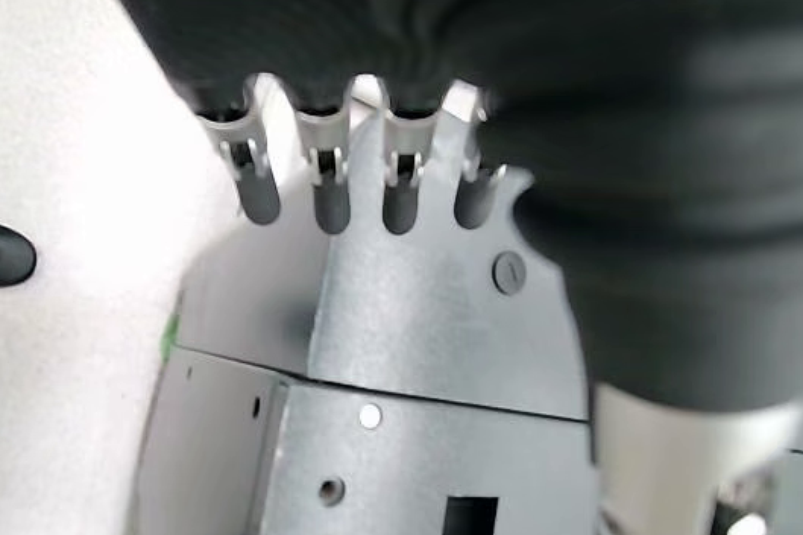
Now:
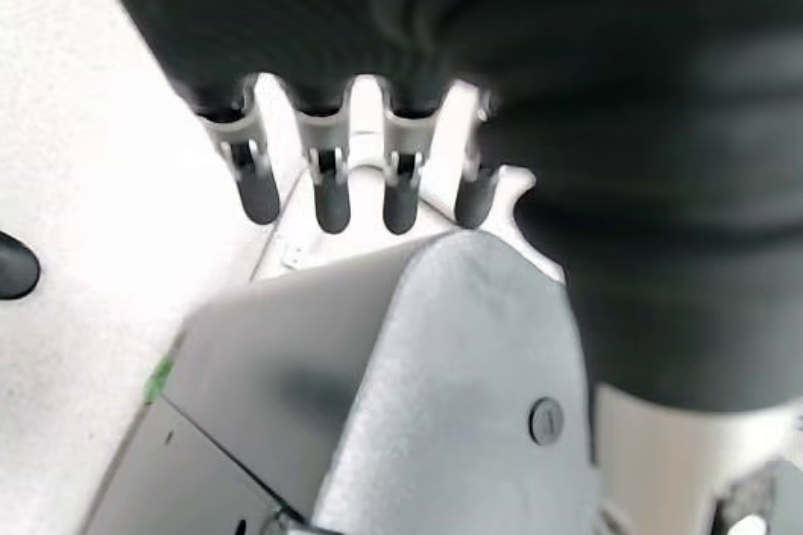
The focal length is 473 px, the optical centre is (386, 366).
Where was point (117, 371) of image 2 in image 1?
[130, 335]
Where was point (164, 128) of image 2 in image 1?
[115, 87]
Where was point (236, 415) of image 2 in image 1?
[238, 329]
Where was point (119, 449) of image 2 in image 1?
[150, 405]
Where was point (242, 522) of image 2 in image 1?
[256, 399]
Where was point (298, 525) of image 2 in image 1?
[298, 381]
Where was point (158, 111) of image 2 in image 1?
[105, 71]
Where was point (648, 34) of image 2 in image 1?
on the gripper
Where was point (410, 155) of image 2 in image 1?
on the gripper
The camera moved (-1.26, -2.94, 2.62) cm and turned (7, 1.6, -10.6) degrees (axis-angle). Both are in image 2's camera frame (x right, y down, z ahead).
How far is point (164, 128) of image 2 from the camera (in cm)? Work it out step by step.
Same point in image 1: (115, 87)
Lens distortion: small
Corrected for the turn = (115, 87) rotated by (-7, -1.6, 10.6) degrees = (164, 114)
Parallax in y = 114 - 128 = -14 px
Pixels from centre = 114 - 366 = -252 px
Depth = (focal length × move down - pixels from centre × move ahead) / parallax = (473 × (-2.94) - (-252) × 2.62) / (-14) = (-1390.62 - (-660.24)) / (-14) = -730.38 / (-14) = 52.2 cm
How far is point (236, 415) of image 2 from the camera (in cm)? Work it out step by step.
Same point in image 1: (238, 329)
Lens distortion: small
Corrected for the turn = (238, 329) rotated by (-7, -1.6, 10.6) degrees = (228, 359)
Parallax in y = 359 - 415 = -56 px
Pixels from centre = 359 - 366 = -7 px
Depth = (focal length × move down - pixels from centre × move ahead) / parallax = (473 × (-2.94) - (-7) × 2.62) / (-56) = (-1390.62 - (-18.34)) / (-56) = -1372.28 / (-56) = 24.5 cm
